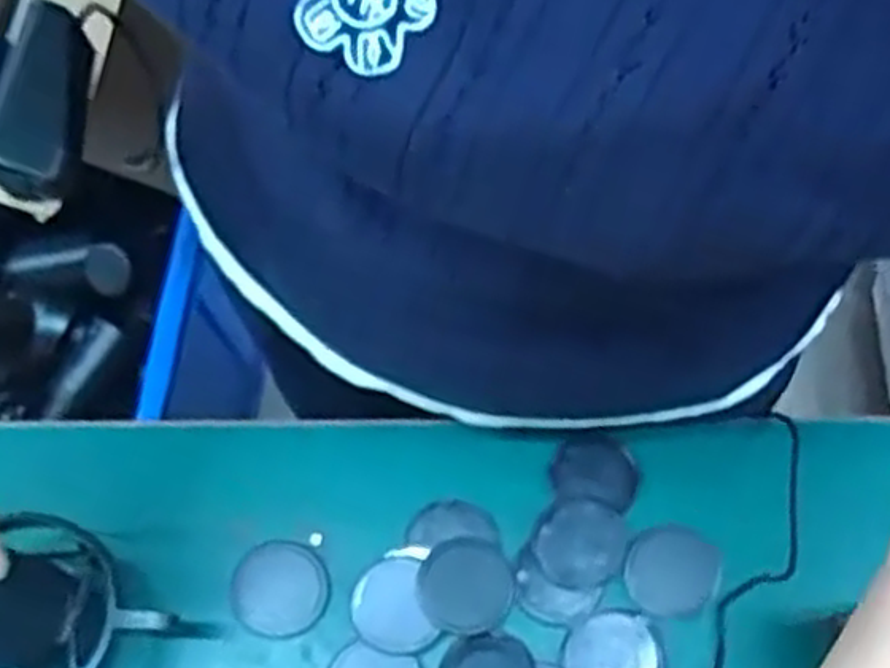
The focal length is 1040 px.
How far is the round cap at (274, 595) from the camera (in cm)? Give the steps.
Edges: (230, 589), (330, 589)
True size ≈ 5.4 cm
Apparent size = 330 − 230 = 100 px
Distance = focal length × true size ÷ apparent size = 1040 × 5.4 ÷ 100 = 56.2 cm
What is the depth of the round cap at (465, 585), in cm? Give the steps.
Edges: (416, 583), (515, 583)
True size ≈ 5.3 cm
Apparent size = 515 − 416 = 99 px
Distance = focal length × true size ÷ apparent size = 1040 × 5.3 ÷ 99 = 55.7 cm
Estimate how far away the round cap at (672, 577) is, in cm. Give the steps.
Edges: (622, 571), (721, 571)
True size ≈ 5.3 cm
Apparent size = 721 − 622 = 99 px
Distance = focal length × true size ÷ apparent size = 1040 × 5.3 ÷ 99 = 55.7 cm
